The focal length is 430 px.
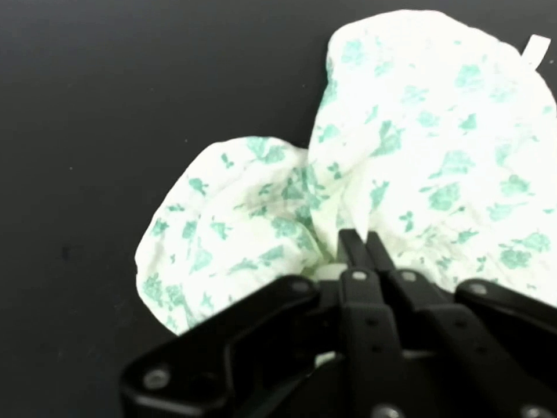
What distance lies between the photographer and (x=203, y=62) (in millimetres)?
209

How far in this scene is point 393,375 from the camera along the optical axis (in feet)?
0.256

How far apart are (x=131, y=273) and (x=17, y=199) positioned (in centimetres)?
7.4

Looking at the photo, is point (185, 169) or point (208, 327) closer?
point (208, 327)

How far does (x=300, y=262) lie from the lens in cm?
18.7

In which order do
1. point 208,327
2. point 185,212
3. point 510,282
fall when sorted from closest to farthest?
point 208,327
point 510,282
point 185,212

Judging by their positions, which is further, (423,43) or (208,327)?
(423,43)

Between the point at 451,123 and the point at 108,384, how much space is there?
0.266m

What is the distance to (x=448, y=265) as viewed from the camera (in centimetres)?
18.5

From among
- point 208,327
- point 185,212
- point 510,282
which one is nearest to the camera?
point 208,327

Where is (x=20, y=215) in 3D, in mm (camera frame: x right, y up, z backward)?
(-146, -3, -243)

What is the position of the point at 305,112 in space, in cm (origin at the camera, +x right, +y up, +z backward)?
(1.4, 4.9, -21.5)

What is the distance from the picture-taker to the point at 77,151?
0.228 metres

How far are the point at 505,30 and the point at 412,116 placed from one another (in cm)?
6.8

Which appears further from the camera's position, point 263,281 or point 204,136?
point 204,136

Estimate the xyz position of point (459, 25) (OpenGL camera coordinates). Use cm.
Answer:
(8.0, 8.2, -18.9)

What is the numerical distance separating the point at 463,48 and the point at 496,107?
30mm

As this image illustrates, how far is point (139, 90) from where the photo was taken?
215 mm

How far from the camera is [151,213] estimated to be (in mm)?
239

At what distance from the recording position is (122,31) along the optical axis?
20.5 cm

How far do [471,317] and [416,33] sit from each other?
5.29 inches

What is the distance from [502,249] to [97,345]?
242 mm

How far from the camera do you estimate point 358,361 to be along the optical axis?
83 mm
